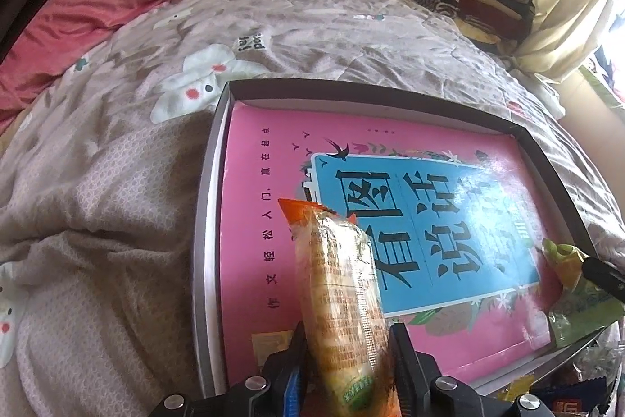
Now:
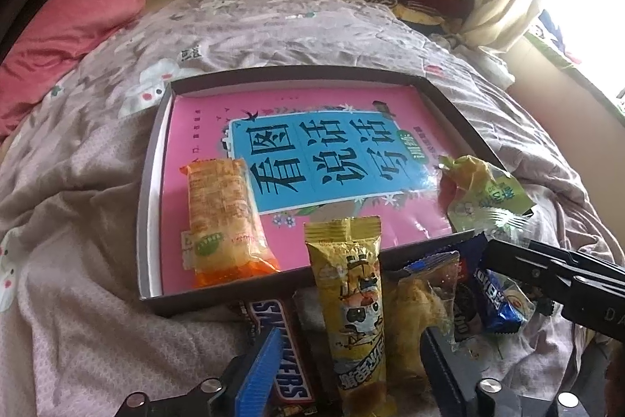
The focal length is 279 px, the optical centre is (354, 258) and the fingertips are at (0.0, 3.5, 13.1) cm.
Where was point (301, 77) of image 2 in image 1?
[398, 105]
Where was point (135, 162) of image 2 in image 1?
[176, 209]
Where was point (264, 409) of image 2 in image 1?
out of view
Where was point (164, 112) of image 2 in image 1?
[220, 124]
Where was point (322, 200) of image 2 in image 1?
[439, 303]
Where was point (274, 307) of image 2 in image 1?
out of view
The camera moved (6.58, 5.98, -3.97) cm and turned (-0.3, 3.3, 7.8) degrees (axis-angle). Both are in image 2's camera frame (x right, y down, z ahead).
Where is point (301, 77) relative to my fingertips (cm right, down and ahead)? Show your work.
In image 1: (398, 105)
Lens distortion: too large to triangulate
Estimated depth ≈ 25.1 cm
Right of the camera ≈ -5.6 cm
Down from the camera ≈ -19.5 cm
Offset = (right, down, depth) − fingertips = (-5.6, -19.5, 25.1) − (0.0, 3.5, 13.1) = (-5.6, -23.0, 12.0) cm
If I closed now, would that point be between the fingertips? no
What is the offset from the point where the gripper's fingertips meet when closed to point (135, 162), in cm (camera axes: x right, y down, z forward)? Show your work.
In image 1: (176, 209)
Lens distortion: too large to triangulate
Estimated depth ≈ 14.9 cm
Right of the camera ≈ -16.1 cm
Down from the camera ≈ -7.1 cm
Offset = (right, down, depth) − fingertips = (-16.1, -7.1, 14.9) − (0.0, 3.5, 13.1) = (-16.1, -10.6, 1.8) cm
If I closed now, would that point be between the fingertips? no
